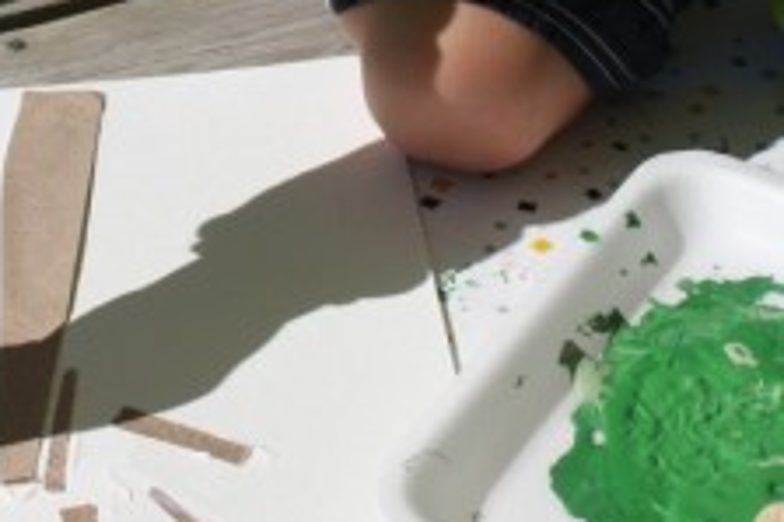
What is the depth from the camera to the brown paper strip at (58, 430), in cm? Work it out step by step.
Opposite edges: (70, 369), (52, 492)
True span parallel to the image plane ≈ 5.4 cm
Span in pixels = √((70 − 52)² + (492 − 369)²) = 124 px
Focal length ≈ 2360 px
Depth = focal length × true span / span in pixels = 2360 × 5.4 / 124 = 102.8 cm
